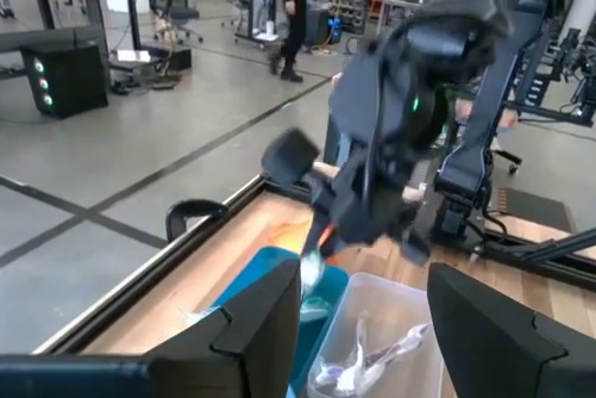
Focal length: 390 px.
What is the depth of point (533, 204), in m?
2.70
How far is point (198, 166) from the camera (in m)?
2.66
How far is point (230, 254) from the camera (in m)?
0.60
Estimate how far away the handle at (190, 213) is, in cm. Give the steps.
Physical size ≈ 8.9 cm
Opposite edges: (166, 226), (215, 201)
Size in pixels = sqrt((215 - 166)^2 + (226 - 201)^2) = 55 px
Depth = focal length * physical size / size in pixels = 390 * 8.9 / 55 = 63.1 cm
